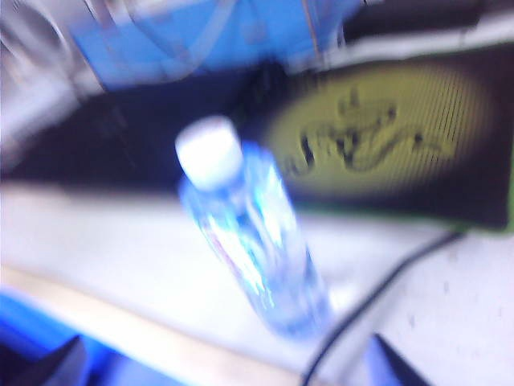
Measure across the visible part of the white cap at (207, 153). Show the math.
Real span ~ 3.1 cm
Opposite edges: (181, 165), (238, 140)
Apparent span = sqrt((238 - 181)**2 + (165 - 140)**2) = 62 px
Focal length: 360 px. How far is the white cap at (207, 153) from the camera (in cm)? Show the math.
Distance = focal length * real span / apparent span = 360 * 3.1 / 62 = 18.0 cm
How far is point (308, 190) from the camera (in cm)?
30.5
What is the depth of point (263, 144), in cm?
38.2
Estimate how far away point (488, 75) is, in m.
0.329
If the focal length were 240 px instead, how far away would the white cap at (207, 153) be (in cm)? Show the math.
Distance = focal length * real span / apparent span = 240 * 3.1 / 62 = 12.0 cm
